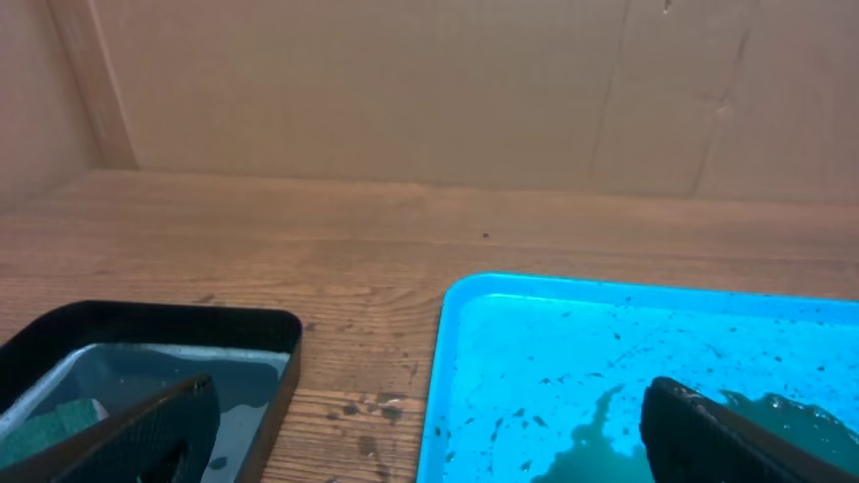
Would you need to slide right to line up with the tray at <556, 346>?
=> yep
Looking down the gripper's axis, how far ahead of the tips is the tray at <556, 346>? Give it in centimeters. Number only.
=> 19.6
